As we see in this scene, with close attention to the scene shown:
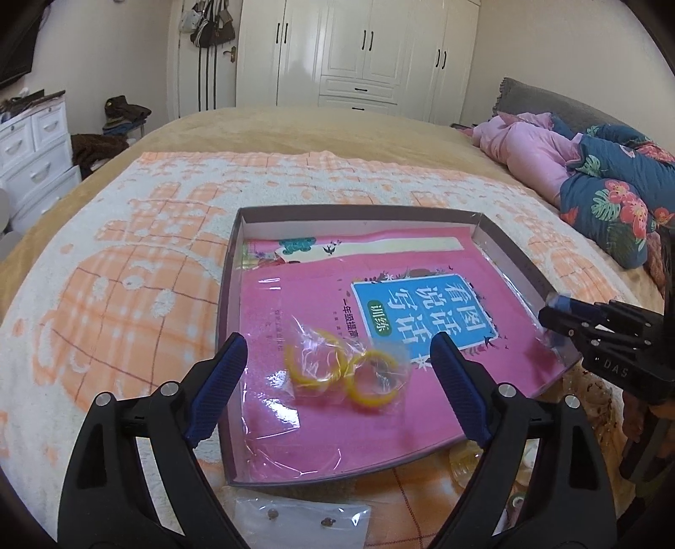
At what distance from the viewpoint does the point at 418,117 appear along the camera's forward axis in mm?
2319

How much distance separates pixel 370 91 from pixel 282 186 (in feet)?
7.91

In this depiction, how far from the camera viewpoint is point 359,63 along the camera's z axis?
6.240 ft

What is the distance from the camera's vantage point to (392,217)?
0.923 ft

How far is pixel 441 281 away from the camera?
0.24 metres

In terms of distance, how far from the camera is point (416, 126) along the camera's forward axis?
1190 millimetres

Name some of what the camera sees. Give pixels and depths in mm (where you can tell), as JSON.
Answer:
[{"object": "shallow brown cardboard tray", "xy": [513, 258], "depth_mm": 260}, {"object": "clear crinkled bag", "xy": [344, 370]}]

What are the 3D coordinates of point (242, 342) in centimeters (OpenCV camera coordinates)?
(-4.1, 3.1, 10.4)

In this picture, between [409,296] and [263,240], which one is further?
[263,240]

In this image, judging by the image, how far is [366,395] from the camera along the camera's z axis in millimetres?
147

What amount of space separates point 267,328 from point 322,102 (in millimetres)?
2550

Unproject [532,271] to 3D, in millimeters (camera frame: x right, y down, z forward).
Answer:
(220, 3, 233)

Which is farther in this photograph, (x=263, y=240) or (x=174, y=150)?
(x=174, y=150)

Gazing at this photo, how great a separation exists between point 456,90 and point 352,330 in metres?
3.03

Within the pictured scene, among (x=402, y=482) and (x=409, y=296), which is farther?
(x=409, y=296)

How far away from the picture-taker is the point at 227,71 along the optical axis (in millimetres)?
2048

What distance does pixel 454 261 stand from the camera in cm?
27.4

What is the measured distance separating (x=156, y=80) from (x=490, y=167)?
3155mm
